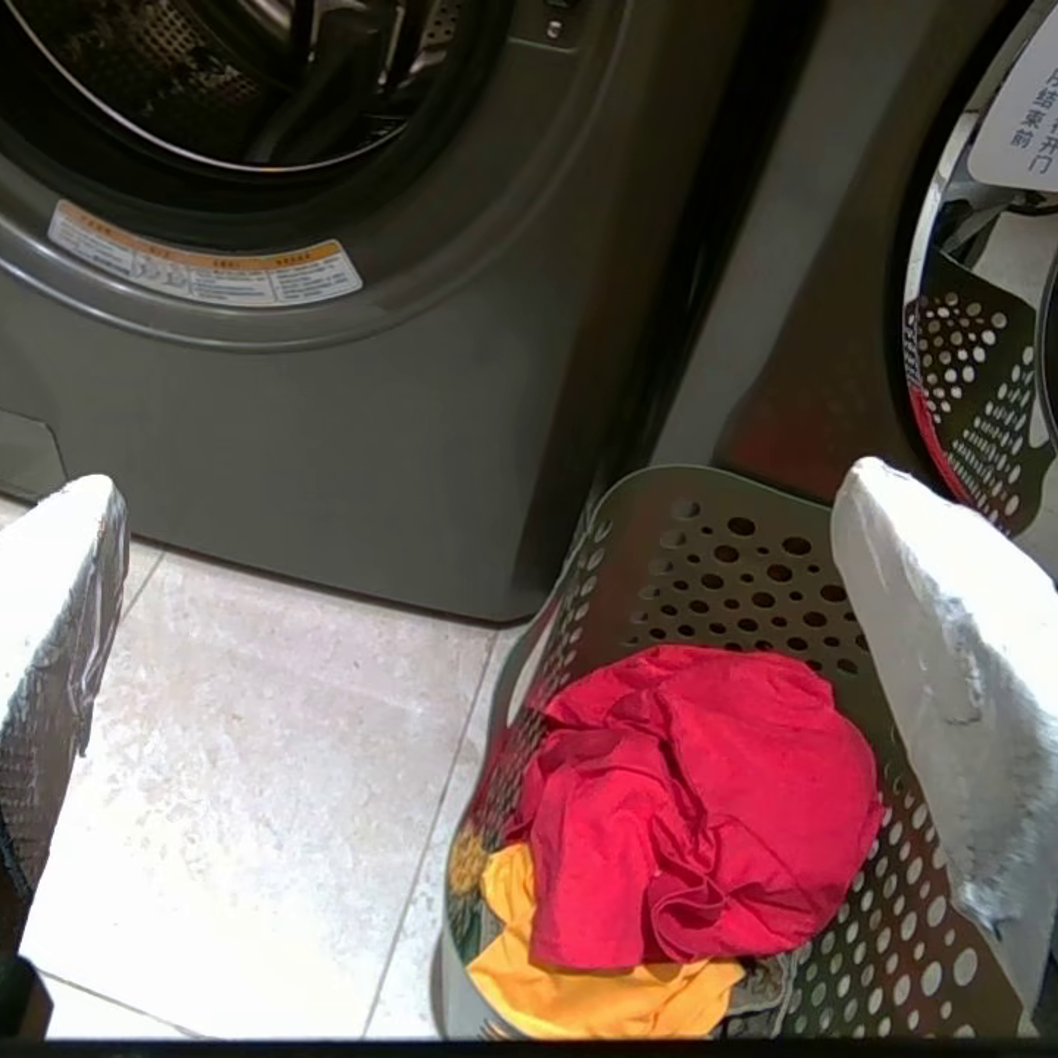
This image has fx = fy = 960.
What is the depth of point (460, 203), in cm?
61.0
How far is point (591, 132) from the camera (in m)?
0.524
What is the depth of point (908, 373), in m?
0.535
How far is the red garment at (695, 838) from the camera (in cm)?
69.2
